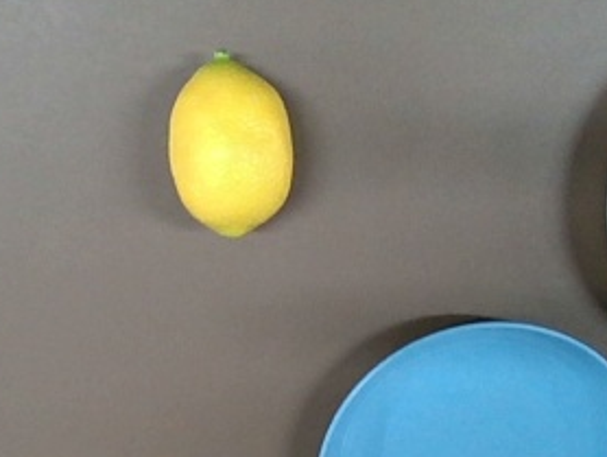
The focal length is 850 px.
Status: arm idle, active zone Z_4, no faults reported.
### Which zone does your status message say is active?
Z_4

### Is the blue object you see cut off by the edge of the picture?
Yes, the blue object runs out of view at the bottom right.

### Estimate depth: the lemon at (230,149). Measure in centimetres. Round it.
approximately 42 cm

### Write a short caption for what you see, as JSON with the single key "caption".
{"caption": "A yellow lemon on a grey-brown surface near a round blue object"}

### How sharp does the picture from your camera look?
The picture is slightly soft and a little grainy, but the main objects are still clear.

